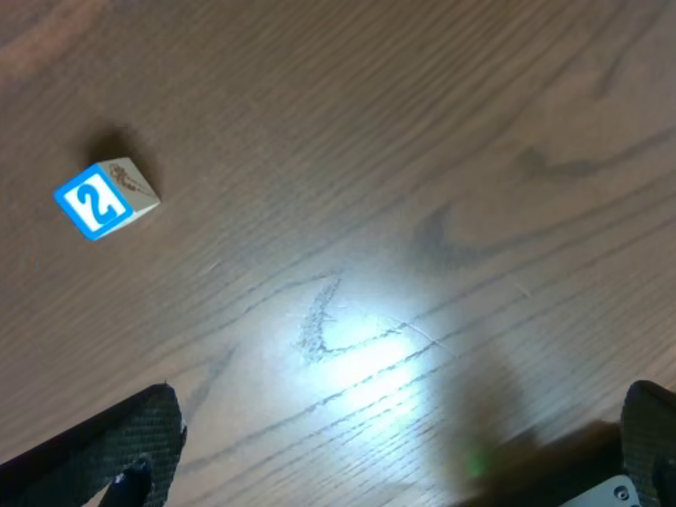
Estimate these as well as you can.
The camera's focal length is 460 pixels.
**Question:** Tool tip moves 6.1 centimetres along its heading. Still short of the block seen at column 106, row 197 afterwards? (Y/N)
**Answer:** Y

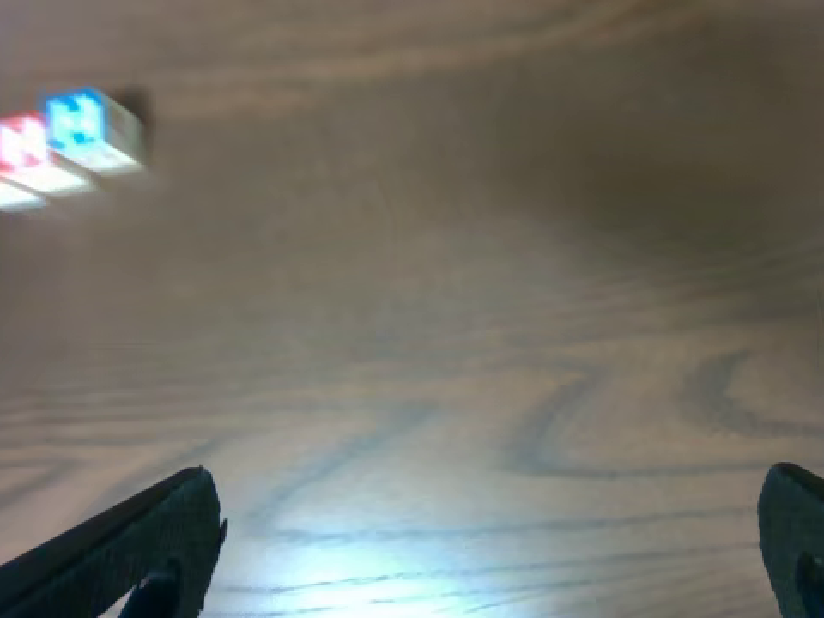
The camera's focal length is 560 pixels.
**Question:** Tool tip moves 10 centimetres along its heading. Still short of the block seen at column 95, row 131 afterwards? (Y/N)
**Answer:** Y

